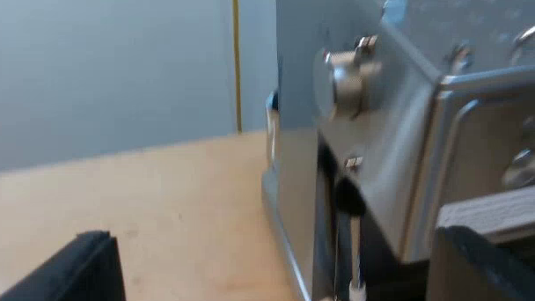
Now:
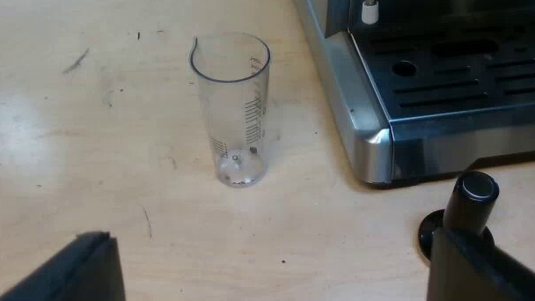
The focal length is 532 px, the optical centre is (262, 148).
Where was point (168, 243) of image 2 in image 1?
out of view
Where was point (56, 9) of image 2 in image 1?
[21, 253]
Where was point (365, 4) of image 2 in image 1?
[352, 288]
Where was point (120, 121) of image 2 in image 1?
out of view
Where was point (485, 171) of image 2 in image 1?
out of view
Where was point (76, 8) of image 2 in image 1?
[43, 251]
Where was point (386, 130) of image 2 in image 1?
out of view
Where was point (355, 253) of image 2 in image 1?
out of view
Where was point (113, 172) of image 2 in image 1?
out of view
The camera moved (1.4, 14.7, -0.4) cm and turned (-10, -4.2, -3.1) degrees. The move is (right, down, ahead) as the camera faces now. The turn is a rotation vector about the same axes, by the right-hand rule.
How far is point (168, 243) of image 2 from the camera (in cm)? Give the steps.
Match in image 1: out of view, so can't triangulate
Depth ≈ 37.9 cm
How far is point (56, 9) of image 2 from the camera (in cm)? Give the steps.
Match in image 1: (21, 253)
Lens distortion: small
Corrected for the turn = (21, 253) rotated by (10, 4.2, 3.1) degrees = (68, 146)
Shift in y = 146 - 9 = 137 px
Pixels from centre = 146 - 148 = -2 px
Depth = (focal length · move down - pixels from centre · move ahead) / shift = (532 · 14.7 - (-2) · (-0.4)) / 137 = (7820.4 - 0.8) / 137 = 7819.6 / 137 = 57.1 cm
